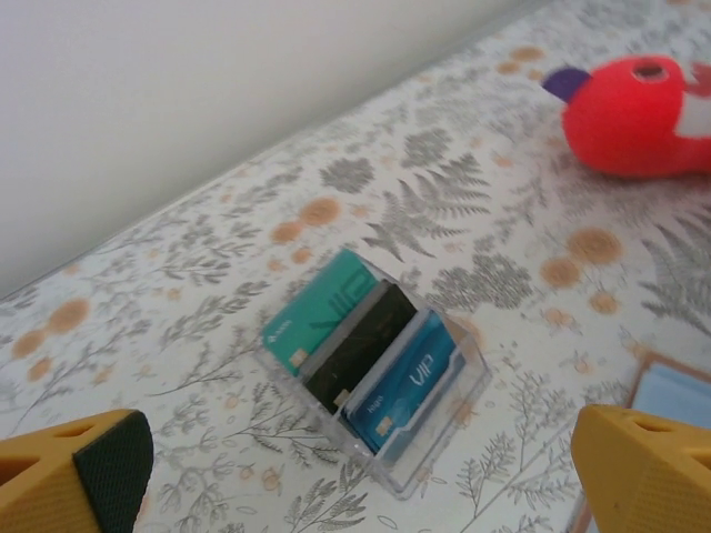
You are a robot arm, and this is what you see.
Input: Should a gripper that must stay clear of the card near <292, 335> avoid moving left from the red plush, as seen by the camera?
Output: yes
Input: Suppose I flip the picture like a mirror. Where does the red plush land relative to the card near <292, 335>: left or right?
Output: left
